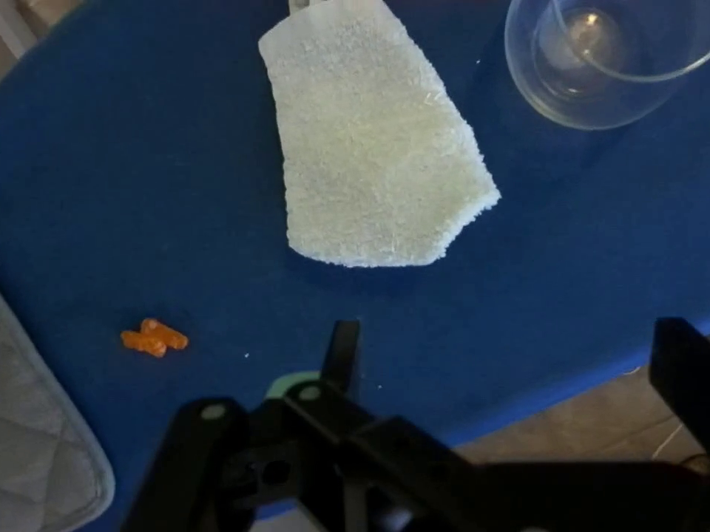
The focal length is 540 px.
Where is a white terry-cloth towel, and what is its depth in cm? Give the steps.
Location: (389, 179)
Endpoints: (282, 146), (462, 119)
Size in pixels = √((462 − 282)² + (146 − 119)²) = 182 px
Real size ≈ 10.5 cm
Depth = focal length × real size ÷ size in pixels = 540 × 10.5 ÷ 182 = 31.2 cm
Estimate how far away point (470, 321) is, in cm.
33.7
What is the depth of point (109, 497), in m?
0.369
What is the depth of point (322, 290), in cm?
34.1
